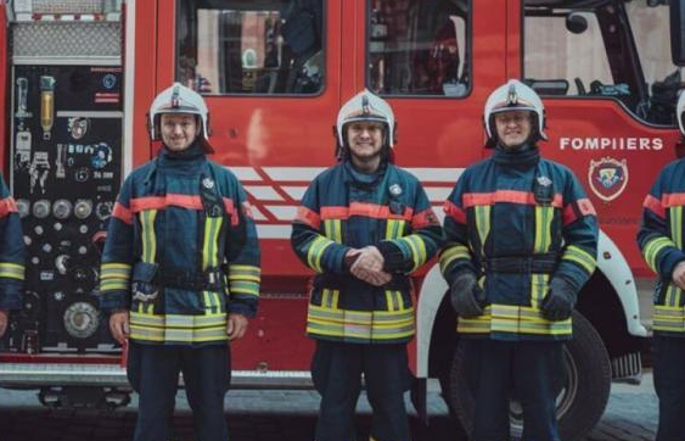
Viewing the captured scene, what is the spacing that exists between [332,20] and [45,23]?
162 centimetres

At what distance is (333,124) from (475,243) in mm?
1438

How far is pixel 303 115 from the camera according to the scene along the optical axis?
7.54m

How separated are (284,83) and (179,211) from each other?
158 centimetres

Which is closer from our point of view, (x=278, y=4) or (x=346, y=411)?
(x=346, y=411)

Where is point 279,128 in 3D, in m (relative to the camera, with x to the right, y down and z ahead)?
(-0.34, -0.50, 7.53)

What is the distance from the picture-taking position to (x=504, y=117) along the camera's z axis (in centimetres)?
642

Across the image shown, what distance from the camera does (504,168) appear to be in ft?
20.9

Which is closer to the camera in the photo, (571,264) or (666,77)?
(571,264)

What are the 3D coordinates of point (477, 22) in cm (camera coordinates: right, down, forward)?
(74, -108, 760)

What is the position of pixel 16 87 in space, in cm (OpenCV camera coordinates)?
(-182, -74, 779)

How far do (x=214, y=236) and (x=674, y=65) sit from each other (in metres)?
2.75

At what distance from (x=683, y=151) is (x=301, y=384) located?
242cm

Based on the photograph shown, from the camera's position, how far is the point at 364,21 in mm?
7585

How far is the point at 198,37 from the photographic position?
765 centimetres

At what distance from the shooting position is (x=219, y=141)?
24.7 feet

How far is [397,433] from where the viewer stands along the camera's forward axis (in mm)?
6341

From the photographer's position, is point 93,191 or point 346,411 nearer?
point 346,411

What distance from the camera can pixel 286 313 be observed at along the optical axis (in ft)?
25.0

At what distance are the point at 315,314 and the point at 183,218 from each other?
0.77 metres

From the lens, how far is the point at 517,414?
775cm
